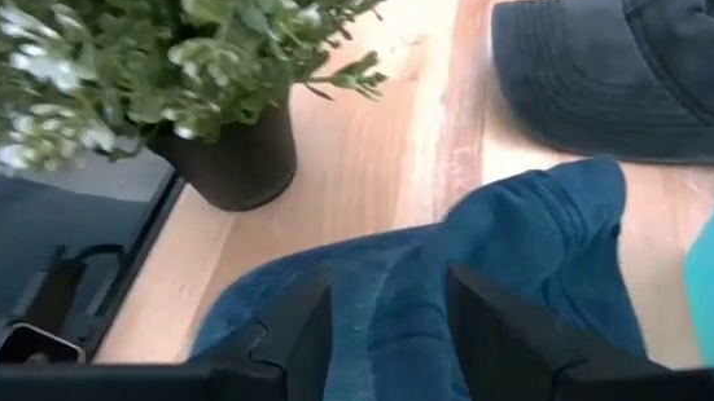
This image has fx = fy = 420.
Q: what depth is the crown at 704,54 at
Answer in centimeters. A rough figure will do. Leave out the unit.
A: 22
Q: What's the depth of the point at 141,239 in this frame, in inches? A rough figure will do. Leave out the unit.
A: 10
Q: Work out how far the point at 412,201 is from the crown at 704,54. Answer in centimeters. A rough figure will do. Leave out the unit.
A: 16
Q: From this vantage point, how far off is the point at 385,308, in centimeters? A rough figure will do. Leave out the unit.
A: 15
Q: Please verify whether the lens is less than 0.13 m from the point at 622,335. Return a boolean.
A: false
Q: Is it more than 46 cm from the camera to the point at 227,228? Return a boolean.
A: false
